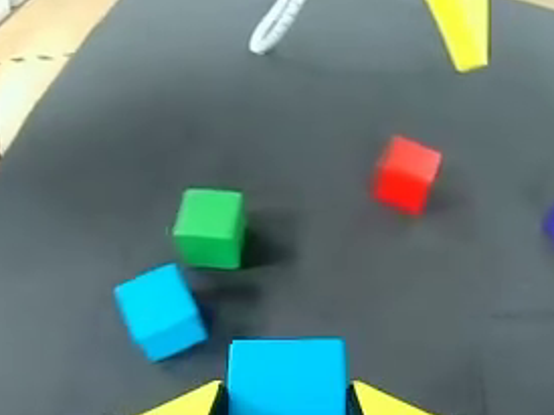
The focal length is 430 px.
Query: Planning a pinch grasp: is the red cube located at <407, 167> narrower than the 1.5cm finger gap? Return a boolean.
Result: False
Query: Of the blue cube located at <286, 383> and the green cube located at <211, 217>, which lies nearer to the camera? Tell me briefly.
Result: Should be the blue cube.
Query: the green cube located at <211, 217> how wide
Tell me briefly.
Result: Maybe 3.4cm.
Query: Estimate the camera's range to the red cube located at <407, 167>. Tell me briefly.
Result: Depth: 24.0cm.
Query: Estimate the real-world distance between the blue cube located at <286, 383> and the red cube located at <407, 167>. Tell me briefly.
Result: About 16.9cm.
